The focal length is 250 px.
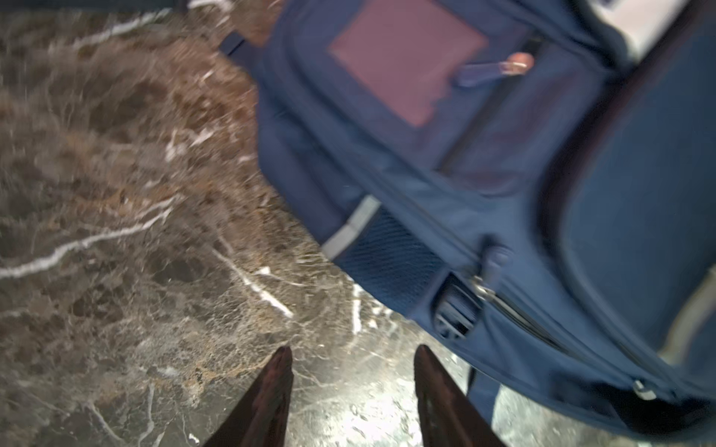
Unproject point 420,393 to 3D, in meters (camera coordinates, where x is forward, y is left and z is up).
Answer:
(0.089, -0.024, -0.058)

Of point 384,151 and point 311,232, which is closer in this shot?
point 384,151

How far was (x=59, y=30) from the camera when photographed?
226mm

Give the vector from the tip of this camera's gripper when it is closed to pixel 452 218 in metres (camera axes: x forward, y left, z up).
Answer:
(0.055, -0.060, 0.050)

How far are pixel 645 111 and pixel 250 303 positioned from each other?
290 mm

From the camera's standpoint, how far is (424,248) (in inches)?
7.12

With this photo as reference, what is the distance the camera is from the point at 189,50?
9.12 inches

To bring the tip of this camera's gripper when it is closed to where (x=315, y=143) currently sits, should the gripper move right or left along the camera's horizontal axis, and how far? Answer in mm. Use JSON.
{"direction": "left", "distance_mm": 27}

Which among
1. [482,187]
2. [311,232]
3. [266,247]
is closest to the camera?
[482,187]

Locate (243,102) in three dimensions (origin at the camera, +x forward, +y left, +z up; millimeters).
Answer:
(228, 99, 98)

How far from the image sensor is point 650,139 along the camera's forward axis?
0.150 m

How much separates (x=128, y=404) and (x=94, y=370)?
0.036 metres

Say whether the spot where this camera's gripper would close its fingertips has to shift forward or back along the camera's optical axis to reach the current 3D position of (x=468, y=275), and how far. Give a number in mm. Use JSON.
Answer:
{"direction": "forward", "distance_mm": 62}

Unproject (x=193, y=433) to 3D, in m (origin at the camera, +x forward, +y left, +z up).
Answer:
(0.189, 0.119, -0.153)

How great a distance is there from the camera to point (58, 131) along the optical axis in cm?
21.3

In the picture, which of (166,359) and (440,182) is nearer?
(440,182)

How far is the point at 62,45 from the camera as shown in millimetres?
224

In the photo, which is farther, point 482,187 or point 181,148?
point 181,148

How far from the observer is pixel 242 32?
23.8 centimetres

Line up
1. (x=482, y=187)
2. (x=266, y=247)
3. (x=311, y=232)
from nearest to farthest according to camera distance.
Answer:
(x=482, y=187)
(x=311, y=232)
(x=266, y=247)

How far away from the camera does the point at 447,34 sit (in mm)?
163

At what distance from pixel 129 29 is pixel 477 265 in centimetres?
34.8

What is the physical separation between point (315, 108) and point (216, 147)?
0.112 metres

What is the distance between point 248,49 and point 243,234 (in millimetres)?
163

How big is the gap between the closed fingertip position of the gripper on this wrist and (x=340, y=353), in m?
0.122

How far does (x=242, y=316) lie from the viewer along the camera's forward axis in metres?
0.203

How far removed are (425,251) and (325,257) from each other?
8.3 centimetres
